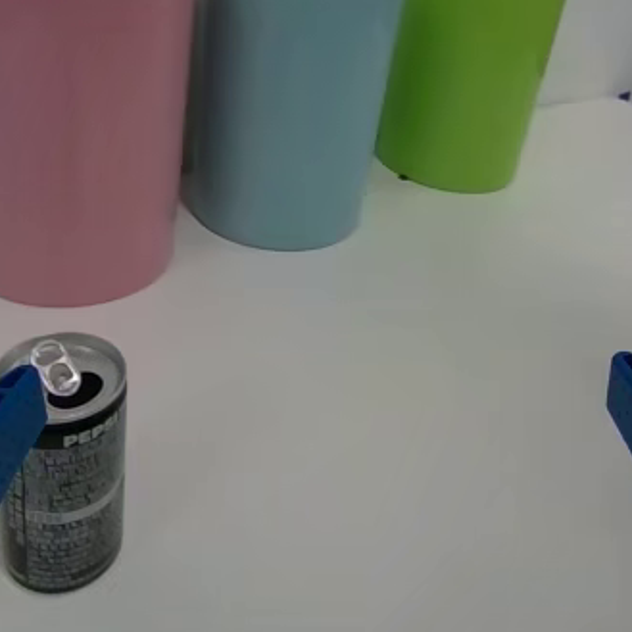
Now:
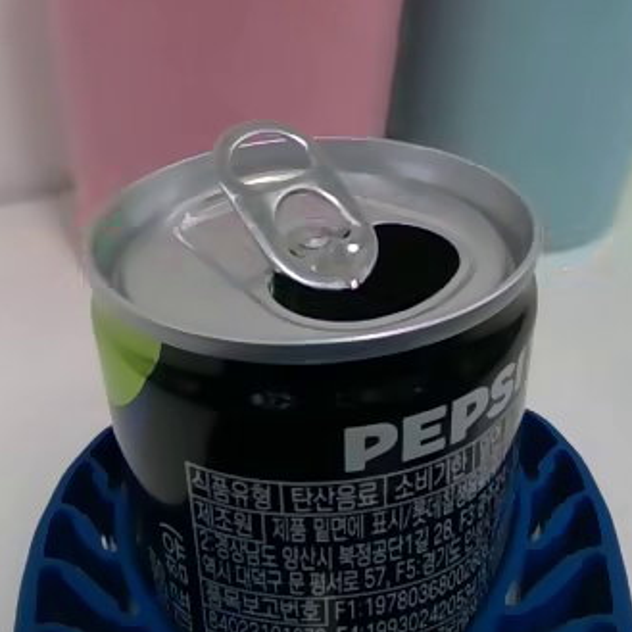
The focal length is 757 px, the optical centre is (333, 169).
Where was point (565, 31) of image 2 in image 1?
[299, 100]
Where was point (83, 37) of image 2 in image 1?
out of view
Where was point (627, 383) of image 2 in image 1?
[340, 324]
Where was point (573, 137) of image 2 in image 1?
[312, 168]
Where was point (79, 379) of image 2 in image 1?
out of view
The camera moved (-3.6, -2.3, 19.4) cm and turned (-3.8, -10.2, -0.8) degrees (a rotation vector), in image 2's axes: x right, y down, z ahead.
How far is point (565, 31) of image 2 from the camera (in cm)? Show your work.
Same point in image 1: (299, 100)
Lens distortion: small
With the camera's turn undone = (299, 100) rotated by (3.8, 10.2, 0.8) degrees = (436, 49)
Shift in x = 436 - 565 = -129 px
Pixels from centre = 436 - 333 = 103 px
Depth = (focal length * move right - pixels from centre * move ahead) / shift = (757 * (-3.6) - 103 * 19.4) / (-129) = (-2725.2 - 1998.2) / (-129) = -4723.4 / (-129) = 36.6 cm
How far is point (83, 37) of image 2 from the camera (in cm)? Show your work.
Same point in image 1: out of view, so can't triangulate
Estimated depth: about 29.3 cm
